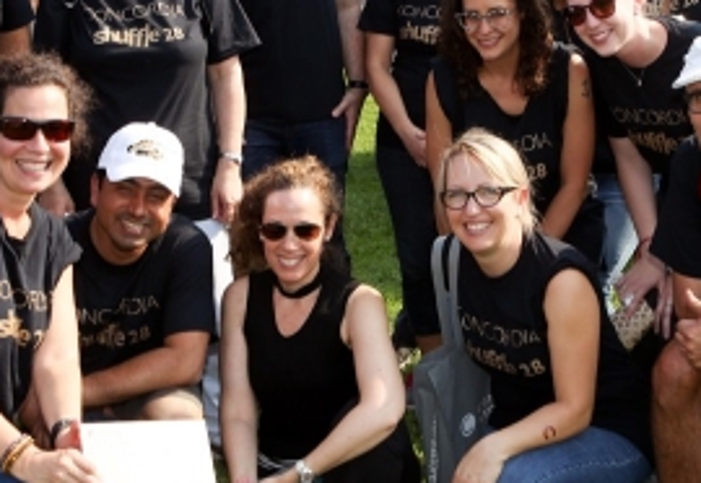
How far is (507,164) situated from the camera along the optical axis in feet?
12.6

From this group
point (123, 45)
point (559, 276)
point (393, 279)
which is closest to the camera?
point (559, 276)

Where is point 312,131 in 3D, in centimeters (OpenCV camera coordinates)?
(-14, -41, 551)

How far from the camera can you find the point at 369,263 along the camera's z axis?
7741 millimetres

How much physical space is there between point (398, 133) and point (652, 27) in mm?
1137

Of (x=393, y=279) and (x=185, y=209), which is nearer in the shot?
(x=185, y=209)

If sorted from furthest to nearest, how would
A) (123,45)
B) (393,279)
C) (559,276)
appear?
(393,279) → (123,45) → (559,276)

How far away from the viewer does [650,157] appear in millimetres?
4650

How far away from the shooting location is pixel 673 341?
3.99 meters

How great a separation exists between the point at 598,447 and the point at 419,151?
4.89 ft

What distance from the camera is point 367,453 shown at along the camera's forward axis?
13.4 feet

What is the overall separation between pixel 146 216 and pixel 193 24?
901 millimetres

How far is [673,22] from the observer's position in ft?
14.7

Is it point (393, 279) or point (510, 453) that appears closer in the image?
point (510, 453)

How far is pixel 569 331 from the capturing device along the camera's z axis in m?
3.87

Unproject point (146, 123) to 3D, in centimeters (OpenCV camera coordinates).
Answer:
(-60, -35, 441)

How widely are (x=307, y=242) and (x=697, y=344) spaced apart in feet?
3.45

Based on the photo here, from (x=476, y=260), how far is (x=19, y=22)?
5.61 feet

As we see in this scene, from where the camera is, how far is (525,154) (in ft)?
14.9

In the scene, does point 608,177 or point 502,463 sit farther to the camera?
point 608,177

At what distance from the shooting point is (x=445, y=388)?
418cm

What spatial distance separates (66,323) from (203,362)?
693mm

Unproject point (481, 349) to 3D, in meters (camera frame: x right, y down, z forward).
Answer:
(0.36, 0.30, 4.10)
